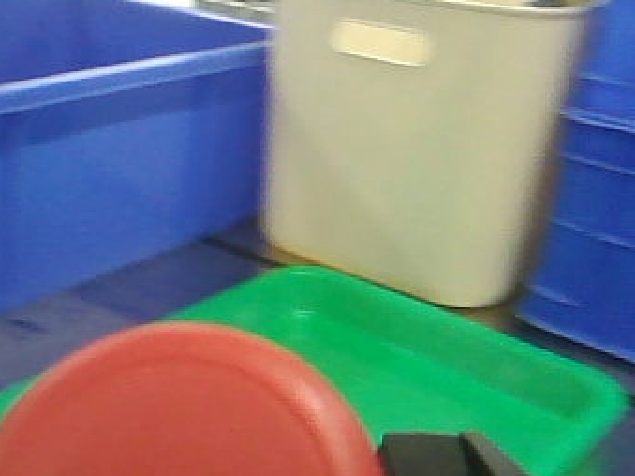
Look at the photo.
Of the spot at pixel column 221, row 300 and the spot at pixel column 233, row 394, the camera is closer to the spot at pixel column 233, row 394.
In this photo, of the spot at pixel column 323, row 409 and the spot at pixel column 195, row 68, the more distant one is the spot at pixel column 195, row 68.
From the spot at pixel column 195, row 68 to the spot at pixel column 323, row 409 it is 65 cm.
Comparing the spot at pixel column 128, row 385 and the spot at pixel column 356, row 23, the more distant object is the spot at pixel column 356, row 23.
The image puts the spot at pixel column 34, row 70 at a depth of 98 cm.
